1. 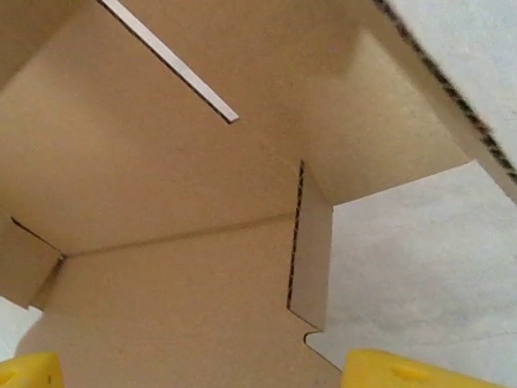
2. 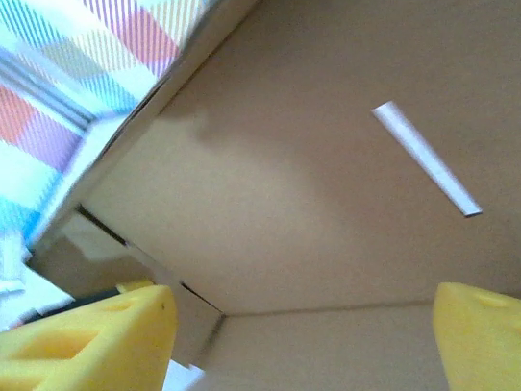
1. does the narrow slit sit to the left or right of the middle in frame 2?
Right
